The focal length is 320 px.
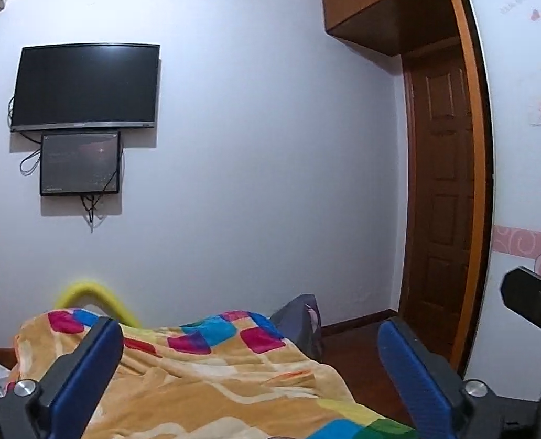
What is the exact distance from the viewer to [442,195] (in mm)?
1901

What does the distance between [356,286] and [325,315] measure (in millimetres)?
299

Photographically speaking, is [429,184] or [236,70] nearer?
[236,70]

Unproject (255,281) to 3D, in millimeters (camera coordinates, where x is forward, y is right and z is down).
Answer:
(1775, -85, 342)

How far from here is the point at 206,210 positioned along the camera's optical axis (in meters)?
1.62

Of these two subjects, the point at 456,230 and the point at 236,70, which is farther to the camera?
the point at 456,230

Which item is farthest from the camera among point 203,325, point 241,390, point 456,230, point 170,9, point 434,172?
point 434,172

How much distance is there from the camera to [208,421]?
45.4cm

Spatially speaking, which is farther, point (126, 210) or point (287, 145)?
point (287, 145)

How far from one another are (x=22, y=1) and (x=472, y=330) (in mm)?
2715

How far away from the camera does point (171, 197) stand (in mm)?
1532

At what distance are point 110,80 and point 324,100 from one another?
1.24 meters

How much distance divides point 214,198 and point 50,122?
2.978 ft

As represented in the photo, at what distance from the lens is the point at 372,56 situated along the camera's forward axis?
2.07 m

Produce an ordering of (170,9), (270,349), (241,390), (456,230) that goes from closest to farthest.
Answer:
(241,390)
(270,349)
(170,9)
(456,230)

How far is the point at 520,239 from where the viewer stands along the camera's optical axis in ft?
3.06

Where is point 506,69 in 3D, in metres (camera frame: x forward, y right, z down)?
(0.912, 0.935, -0.592)

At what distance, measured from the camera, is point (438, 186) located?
193.0 cm

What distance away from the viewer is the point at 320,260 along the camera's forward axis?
196.7cm

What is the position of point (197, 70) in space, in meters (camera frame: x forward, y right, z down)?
(1.534, -0.369, -0.782)

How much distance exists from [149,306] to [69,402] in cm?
159.9

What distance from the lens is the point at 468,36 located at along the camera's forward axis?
0.98 meters

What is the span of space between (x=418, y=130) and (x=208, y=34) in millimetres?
1516
